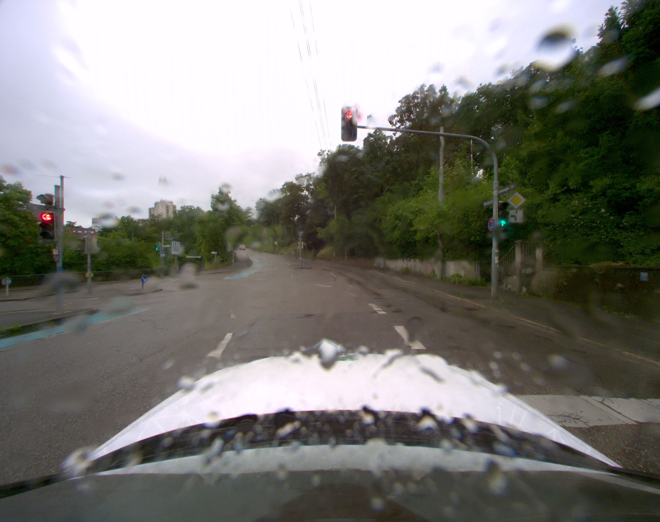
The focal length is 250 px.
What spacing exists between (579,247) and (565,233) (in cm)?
67

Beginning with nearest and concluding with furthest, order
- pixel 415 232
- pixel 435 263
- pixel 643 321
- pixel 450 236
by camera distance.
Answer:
pixel 643 321, pixel 450 236, pixel 435 263, pixel 415 232

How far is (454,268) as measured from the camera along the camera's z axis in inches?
556

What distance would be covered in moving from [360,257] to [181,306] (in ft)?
90.2

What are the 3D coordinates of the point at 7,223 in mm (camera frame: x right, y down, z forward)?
(-26986, -2905, 20379)

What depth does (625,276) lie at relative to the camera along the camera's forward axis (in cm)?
607

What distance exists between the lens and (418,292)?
36.2 feet

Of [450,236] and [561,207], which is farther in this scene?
[450,236]

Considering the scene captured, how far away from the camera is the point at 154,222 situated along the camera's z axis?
2977 inches

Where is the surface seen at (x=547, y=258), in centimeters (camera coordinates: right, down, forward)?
(721, -5, 838)

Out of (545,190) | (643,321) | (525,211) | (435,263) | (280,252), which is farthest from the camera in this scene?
(280,252)

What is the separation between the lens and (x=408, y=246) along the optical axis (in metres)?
20.4

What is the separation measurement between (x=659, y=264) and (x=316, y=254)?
153ft

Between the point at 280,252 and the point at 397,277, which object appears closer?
the point at 397,277

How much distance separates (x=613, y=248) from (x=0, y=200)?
123 ft

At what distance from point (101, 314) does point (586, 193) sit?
15.4 meters

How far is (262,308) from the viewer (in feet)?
25.8

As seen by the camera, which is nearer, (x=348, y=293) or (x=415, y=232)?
(x=348, y=293)

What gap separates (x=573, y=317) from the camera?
5.90 metres

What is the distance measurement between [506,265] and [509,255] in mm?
534

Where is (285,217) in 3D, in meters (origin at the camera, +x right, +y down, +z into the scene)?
(-10.93, -9.30, 55.03)

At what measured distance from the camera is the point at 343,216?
117 feet

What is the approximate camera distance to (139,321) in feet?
22.1
